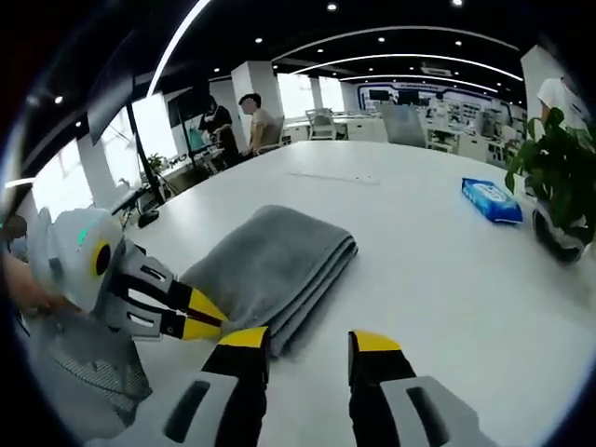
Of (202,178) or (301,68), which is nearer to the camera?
(202,178)

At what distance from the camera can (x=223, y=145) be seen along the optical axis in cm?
225.2

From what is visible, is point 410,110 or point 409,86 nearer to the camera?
point 410,110

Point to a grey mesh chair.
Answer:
[84,368]

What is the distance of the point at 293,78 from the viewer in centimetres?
428.9

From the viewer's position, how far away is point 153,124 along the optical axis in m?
2.69

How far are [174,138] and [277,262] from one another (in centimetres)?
452.7

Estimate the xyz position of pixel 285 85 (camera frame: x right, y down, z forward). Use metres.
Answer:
(-0.536, -4.195, 4.194)

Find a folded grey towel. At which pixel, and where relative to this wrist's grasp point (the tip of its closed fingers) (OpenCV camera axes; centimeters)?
(269, 261), offset (-5.0, -2.9, 8.7)

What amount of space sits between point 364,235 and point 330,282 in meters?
0.12

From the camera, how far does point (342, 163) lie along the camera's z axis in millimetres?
630

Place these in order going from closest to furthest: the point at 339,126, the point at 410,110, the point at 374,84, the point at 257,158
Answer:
the point at 257,158 → the point at 410,110 → the point at 339,126 → the point at 374,84

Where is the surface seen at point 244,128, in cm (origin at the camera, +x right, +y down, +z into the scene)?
(-146.7, -264.0, 408.9)

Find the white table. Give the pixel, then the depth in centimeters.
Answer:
[419,270], 21.3 centimeters

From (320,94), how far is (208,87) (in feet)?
16.14

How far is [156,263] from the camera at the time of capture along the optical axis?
0.14m

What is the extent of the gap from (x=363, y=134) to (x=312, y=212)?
265.7cm

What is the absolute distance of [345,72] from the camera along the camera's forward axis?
4684 millimetres

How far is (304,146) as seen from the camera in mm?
1020

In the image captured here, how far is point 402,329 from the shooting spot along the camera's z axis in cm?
16.0

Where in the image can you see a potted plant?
[557, 177]
